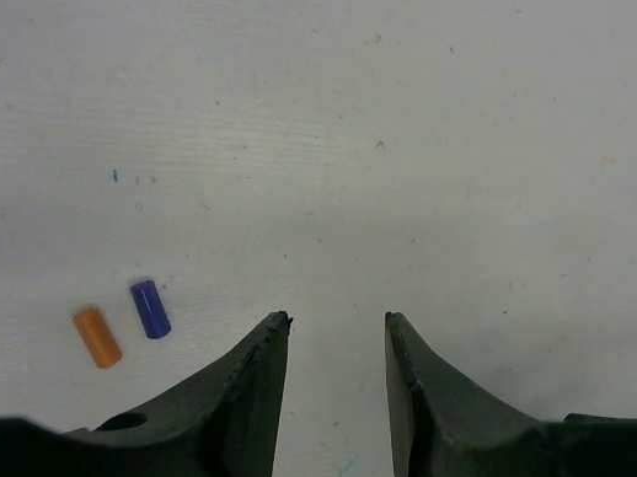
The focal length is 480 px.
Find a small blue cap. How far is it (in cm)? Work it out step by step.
Position in the image: (153, 314)
Edge pixels: (140, 283), (161, 337)
Apparent size = sqrt((161 - 140)^2 + (337 - 283)^2) = 58 px
Actual size: about 3.1 cm
Depth = focal length * actual size / apparent size = 480 * 3.1 / 58 = 25.7 cm
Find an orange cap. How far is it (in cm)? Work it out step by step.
Position in the image: (89, 321)
Edge pixels: (83, 310), (112, 365)
Apparent size = sqrt((112 - 83)^2 + (365 - 310)^2) = 62 px
Actual size: about 3.2 cm
Depth = focal length * actual size / apparent size = 480 * 3.2 / 62 = 24.8 cm
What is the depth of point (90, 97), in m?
0.24
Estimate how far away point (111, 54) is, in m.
0.24
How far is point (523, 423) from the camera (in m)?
0.07
